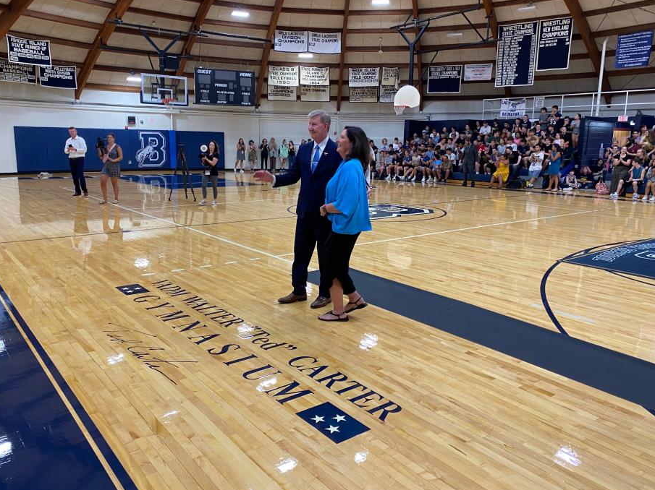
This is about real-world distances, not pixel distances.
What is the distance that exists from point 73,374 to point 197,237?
4568 millimetres

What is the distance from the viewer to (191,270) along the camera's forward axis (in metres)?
5.66

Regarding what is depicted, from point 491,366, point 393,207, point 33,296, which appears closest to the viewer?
point 491,366

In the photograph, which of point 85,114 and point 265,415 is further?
point 85,114

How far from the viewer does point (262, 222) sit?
9.20 meters

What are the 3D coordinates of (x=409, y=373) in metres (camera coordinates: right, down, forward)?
(0.52, 0.82, 3.28)

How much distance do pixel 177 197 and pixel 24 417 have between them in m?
10.6

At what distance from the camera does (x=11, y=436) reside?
246 cm

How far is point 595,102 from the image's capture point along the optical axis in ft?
66.7

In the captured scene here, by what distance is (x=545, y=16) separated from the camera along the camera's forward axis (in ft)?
61.9

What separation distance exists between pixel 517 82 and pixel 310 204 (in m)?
17.7

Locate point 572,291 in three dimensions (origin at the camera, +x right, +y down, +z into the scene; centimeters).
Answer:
(249, 47, 522)

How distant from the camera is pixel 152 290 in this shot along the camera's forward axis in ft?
16.0

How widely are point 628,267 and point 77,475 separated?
6292mm

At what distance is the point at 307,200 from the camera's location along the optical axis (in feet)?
14.3

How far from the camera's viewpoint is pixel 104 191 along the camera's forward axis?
10733mm

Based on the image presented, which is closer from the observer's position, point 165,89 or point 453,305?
point 453,305

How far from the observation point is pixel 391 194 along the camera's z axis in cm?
1473

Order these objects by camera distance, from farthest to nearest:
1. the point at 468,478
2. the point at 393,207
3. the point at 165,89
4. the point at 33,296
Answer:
the point at 165,89, the point at 393,207, the point at 33,296, the point at 468,478

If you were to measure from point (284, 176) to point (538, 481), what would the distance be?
309 cm

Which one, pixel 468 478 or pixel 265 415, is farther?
pixel 265 415

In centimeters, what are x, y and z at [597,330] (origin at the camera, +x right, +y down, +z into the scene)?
(216, 69, 412)

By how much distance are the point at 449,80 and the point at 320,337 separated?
2081 cm
